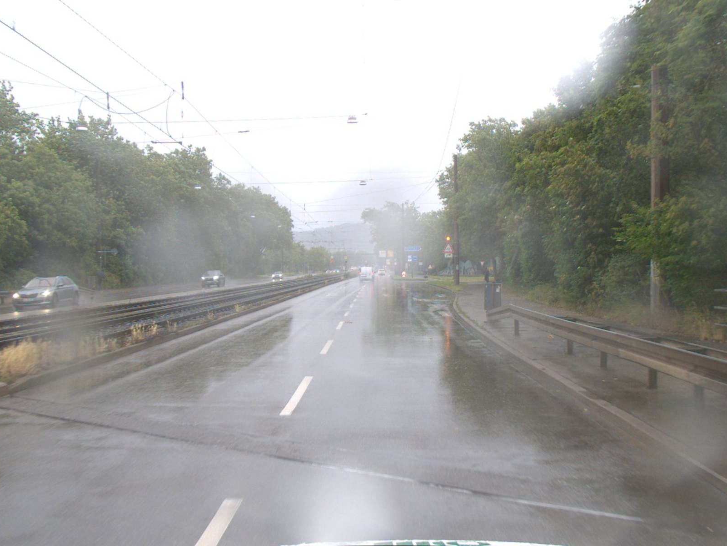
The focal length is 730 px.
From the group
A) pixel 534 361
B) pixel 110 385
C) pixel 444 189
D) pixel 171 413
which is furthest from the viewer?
pixel 444 189

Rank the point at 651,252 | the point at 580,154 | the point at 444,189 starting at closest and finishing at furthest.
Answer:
the point at 651,252, the point at 580,154, the point at 444,189

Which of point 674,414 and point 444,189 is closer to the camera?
point 674,414

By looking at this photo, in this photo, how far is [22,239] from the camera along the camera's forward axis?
52.5m

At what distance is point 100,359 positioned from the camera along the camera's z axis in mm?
12162

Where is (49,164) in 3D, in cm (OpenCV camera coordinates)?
(-2534, -837, 6030)

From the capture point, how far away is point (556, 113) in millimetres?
29682

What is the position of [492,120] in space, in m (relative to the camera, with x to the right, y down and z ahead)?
(11.39, -12.80, 64.38)

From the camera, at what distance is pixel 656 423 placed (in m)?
7.08

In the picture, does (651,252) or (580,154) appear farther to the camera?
(580,154)

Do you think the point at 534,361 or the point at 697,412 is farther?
the point at 534,361

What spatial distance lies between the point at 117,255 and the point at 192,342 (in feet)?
206

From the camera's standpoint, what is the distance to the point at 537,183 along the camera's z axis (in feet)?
102

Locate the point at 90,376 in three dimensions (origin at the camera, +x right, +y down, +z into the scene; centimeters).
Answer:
(-436, 157, 1194)

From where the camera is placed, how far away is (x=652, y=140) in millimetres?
17311

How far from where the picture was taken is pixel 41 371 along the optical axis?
1034cm

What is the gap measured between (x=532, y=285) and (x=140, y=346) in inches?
1028

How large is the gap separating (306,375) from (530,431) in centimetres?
452

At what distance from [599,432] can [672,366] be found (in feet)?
3.99

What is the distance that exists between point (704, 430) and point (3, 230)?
151 ft

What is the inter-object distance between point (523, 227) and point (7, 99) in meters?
49.8

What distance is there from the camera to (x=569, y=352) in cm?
1324

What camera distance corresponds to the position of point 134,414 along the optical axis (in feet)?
26.6
